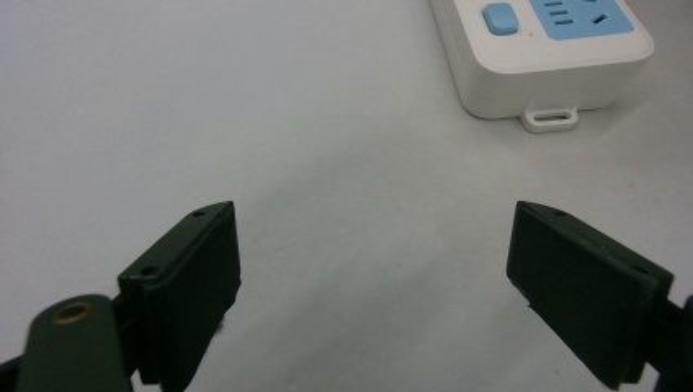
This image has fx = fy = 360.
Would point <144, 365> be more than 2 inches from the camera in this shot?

Yes.

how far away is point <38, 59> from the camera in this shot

21.5 centimetres.

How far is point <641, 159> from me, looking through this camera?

14.7 centimetres.

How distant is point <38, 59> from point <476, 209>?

26.6 centimetres.

